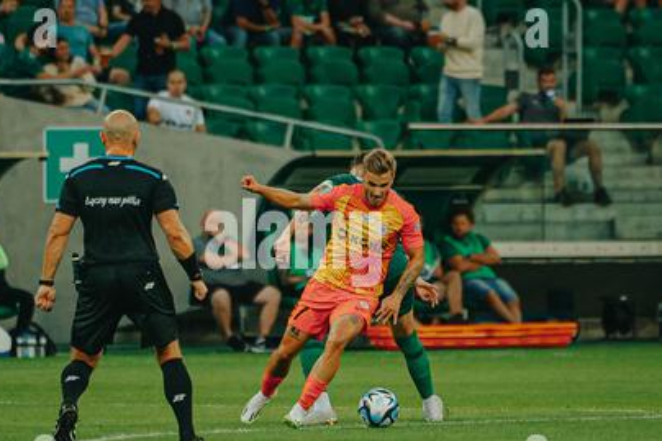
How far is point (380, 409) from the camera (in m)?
14.797
